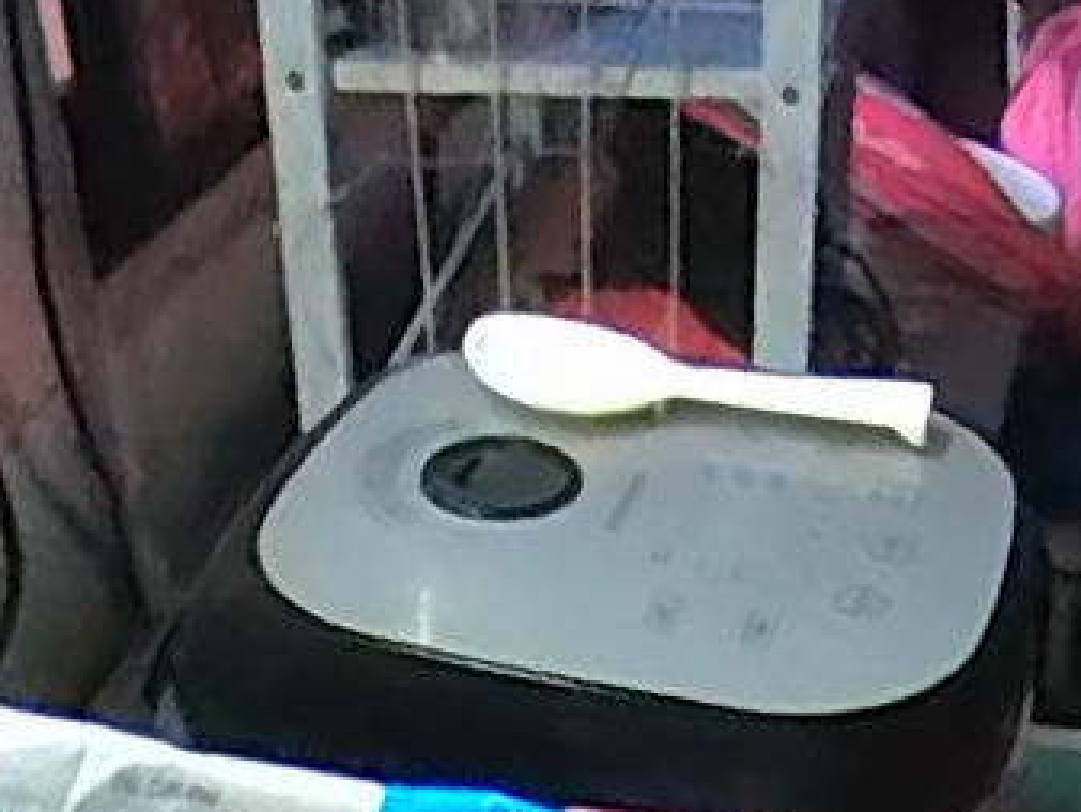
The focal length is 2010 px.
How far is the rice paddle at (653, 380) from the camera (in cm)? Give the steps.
Opposite edges: (461, 350), (929, 434)
Actual size ≈ 19.9 cm
Apparent size = √((929 - 461)² + (434 - 350)²) = 475 px
Depth = focal length · actual size / apparent size = 2010 · 19.9 / 475 = 84.2 cm
